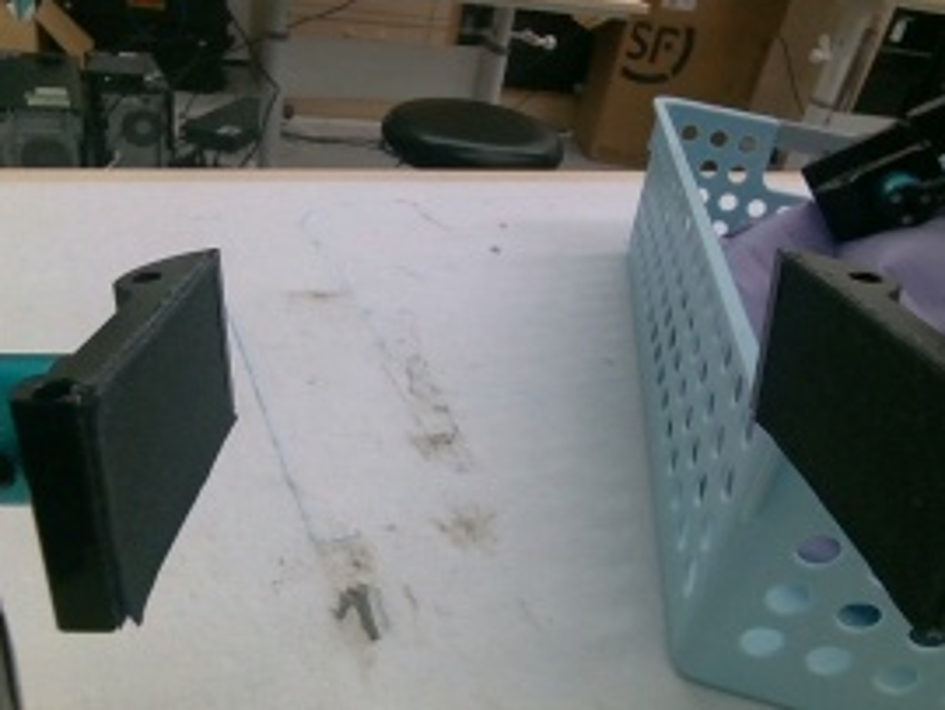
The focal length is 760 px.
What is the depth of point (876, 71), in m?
2.903
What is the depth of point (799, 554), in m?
0.159
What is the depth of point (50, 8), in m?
2.344
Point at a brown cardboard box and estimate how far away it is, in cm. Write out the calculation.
Position in the image: (687, 54)
Edge pixels: (595, 49), (750, 91)
Span in the image = √((750 - 595)² + (91 - 49)²) = 161 px
Physical span ≈ 56.6 cm
Distance from the camera = focal length × physical span / span in the image = 760 × 56.6 / 161 = 267.2 cm
